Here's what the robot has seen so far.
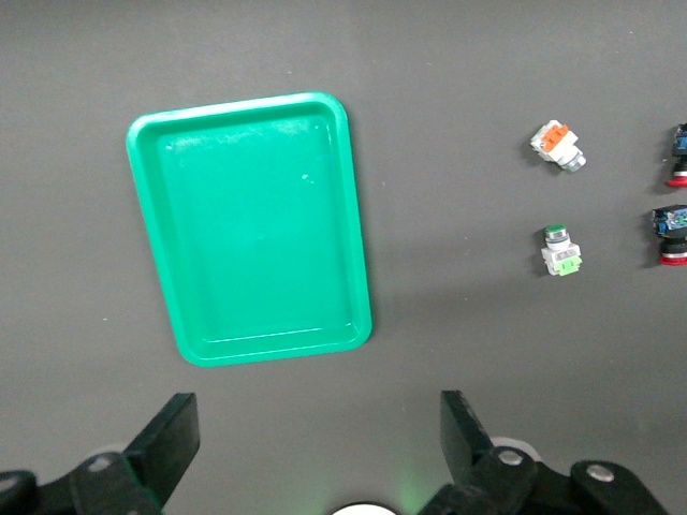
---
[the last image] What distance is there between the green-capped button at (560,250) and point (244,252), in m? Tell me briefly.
About 0.413 metres.

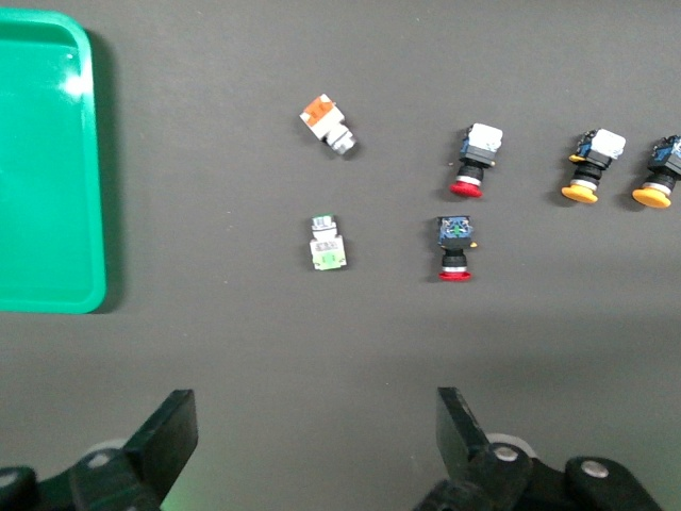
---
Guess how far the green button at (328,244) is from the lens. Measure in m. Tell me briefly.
Depth: 0.476 metres.

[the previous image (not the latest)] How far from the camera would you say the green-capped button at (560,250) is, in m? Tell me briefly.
Close to 0.535 metres.

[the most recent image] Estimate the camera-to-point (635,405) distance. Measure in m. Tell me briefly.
Somewhere near 0.544 metres.

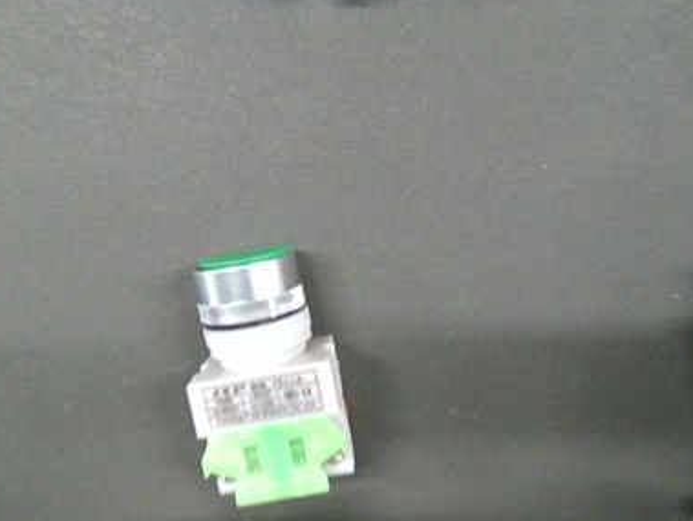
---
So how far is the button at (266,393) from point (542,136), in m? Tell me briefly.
I get 0.101 metres.

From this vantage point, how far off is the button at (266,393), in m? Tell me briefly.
It's about 0.174 metres away.

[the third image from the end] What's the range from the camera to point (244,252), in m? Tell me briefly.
0.553 metres or so.

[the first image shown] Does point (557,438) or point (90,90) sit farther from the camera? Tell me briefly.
point (557,438)

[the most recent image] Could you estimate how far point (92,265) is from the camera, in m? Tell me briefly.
That's 0.198 metres.

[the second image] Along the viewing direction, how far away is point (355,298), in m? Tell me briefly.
0.517 metres.

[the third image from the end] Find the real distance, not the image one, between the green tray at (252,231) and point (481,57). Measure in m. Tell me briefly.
Around 0.355 metres, point to point.

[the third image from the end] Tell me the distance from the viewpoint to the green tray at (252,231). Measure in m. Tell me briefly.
The camera is 0.546 metres from the green tray at (252,231).

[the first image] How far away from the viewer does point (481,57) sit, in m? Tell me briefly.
I'd estimate 0.496 metres.

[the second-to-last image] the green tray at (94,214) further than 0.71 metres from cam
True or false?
false

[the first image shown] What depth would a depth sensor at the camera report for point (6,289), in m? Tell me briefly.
The camera is 0.561 metres from point (6,289).

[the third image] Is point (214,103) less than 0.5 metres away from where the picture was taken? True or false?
true

